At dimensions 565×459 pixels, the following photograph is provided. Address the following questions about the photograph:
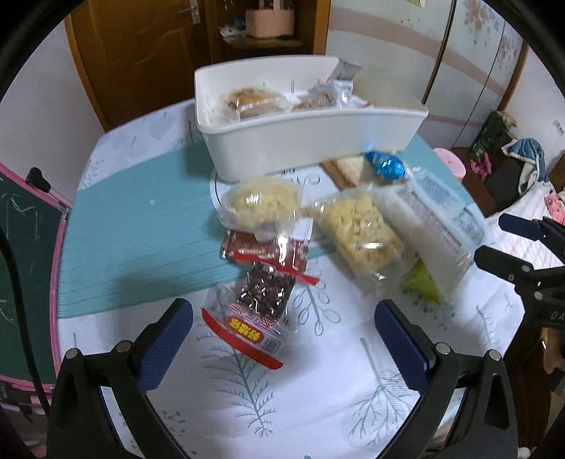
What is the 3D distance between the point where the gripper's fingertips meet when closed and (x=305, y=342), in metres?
0.069

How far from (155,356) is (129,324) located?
15.0cm

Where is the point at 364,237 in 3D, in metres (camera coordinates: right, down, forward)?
(0.076, -0.001, 0.186)

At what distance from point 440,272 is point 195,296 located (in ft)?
0.761

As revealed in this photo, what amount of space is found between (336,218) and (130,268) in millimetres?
223

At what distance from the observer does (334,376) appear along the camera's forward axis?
0.154 m

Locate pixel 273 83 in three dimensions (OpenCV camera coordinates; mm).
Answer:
(-14, -303, 343)

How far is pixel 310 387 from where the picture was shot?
150 mm

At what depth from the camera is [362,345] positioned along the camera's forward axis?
16.6 cm

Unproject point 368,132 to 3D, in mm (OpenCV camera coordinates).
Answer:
(110, -133, 232)

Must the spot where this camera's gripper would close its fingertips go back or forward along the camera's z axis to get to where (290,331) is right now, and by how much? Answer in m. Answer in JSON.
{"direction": "forward", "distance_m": 0.043}

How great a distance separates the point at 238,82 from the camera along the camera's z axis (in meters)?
0.320

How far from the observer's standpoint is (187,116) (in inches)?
13.35

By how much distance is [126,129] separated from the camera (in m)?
0.337

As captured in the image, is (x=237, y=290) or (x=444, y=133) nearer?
(x=237, y=290)

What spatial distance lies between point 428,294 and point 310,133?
20.8cm

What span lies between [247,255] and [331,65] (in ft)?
1.376

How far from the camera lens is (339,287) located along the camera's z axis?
0.630 feet

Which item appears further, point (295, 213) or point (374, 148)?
point (374, 148)

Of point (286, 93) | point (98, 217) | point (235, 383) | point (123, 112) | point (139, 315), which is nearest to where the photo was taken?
point (235, 383)

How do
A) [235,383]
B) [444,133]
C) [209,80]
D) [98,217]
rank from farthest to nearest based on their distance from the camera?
[444,133], [209,80], [98,217], [235,383]

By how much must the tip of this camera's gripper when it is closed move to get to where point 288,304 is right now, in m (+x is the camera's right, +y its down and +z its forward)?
(0.007, 0.022, 0.054)

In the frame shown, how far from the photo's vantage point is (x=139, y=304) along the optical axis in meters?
0.178

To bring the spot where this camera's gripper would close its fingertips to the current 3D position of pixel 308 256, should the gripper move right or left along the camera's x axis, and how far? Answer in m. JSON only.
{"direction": "right", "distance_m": 0.027}

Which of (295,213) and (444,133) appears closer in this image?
(295,213)

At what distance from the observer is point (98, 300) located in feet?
0.571

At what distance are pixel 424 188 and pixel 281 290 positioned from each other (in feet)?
0.666
